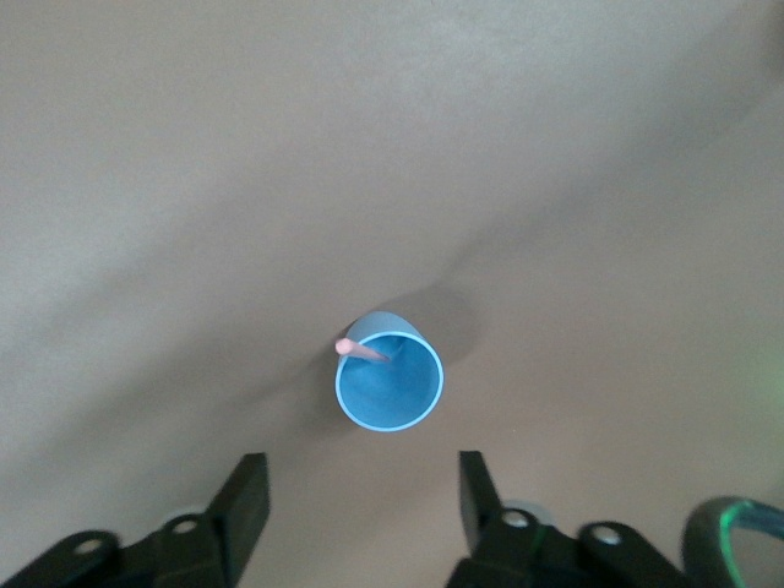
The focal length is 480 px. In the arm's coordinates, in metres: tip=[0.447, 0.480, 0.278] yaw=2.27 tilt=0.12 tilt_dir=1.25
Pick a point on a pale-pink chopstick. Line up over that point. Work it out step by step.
Pale-pink chopstick: at (360, 352)
Going straight down, the gripper lands at: (360, 296)
Offset right in the image ≈ -0.001 m
Offset up in the image ≈ -0.016 m
Image right, in the arm's axes = (cos(yaw), sin(yaw)) = (cos(2.27), sin(2.27)) = (-0.644, 0.765)
Image up, in the arm's axes = (-sin(yaw), cos(yaw)) = (-0.765, -0.644)
Move = offset right · image right + offset up · image up = -0.001 · (-0.644, 0.765) + (-0.016) · (-0.765, -0.644) = (0.013, 0.010) m
Goal = tip + move = (0.447, 0.480) + (0.013, 0.010) = (0.460, 0.490) m
Length of the move = √(0.013² + 0.010²) = 0.016 m
Already lined up (within 0.02 m)? 0.016 < 0.02, so yes
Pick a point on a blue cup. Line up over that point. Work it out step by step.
Blue cup: at (390, 382)
Going straight down, the gripper lands at: (360, 296)
Offset right in the image ≈ 0.024 m
Offset up in the image ≈ -0.071 m
Image right, in the arm's axes = (cos(yaw), sin(yaw)) = (cos(2.27), sin(2.27)) = (-0.644, 0.765)
Image up, in the arm's axes = (-sin(yaw), cos(yaw)) = (-0.765, -0.644)
Move = offset right · image right + offset up · image up = 0.024 · (-0.644, 0.765) + (-0.071) · (-0.765, -0.644) = (0.039, 0.064) m
Goal = tip + move = (0.447, 0.480) + (0.039, 0.064) = (0.486, 0.544) m
Length of the move = √(0.039² + 0.064²) = 0.075 m
Already lined up (within 0.02 m)? 0.075 ≥ 0.02, so no
